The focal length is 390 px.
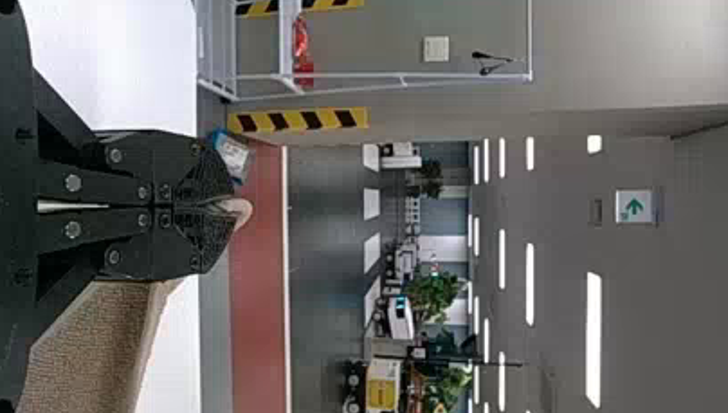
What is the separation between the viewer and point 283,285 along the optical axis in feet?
10.261

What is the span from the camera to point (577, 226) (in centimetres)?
417.0

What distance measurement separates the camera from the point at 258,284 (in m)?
2.692

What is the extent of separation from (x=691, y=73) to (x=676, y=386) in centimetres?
200.6

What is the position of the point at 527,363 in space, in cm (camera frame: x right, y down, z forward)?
(263.2, 253.2, 626.2)

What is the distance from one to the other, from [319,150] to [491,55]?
2.477 metres

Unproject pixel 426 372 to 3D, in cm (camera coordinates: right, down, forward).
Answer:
(208.7, 556.5, 1306.1)

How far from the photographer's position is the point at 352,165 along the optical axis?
5.838 meters

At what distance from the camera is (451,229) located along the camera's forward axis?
13873mm

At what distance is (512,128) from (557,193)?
3.005m

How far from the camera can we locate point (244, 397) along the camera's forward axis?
8.080ft

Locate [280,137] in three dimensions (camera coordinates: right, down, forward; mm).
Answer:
(-544, -446, 2537)

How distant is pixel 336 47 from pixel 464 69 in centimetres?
67.6

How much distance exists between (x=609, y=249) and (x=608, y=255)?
0.078 metres

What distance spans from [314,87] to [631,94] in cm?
152.7

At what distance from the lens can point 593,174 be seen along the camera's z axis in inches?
147.41

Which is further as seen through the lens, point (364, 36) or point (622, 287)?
point (622, 287)

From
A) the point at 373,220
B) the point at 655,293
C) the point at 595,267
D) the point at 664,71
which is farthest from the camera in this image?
the point at 373,220

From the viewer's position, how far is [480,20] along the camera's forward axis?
1.931m

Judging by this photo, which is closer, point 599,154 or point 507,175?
point 599,154

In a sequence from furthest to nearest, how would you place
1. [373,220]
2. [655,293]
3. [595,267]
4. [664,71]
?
1. [373,220]
2. [595,267]
3. [655,293]
4. [664,71]

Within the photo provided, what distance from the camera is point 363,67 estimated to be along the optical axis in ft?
6.680

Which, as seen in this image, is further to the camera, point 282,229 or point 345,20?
point 282,229
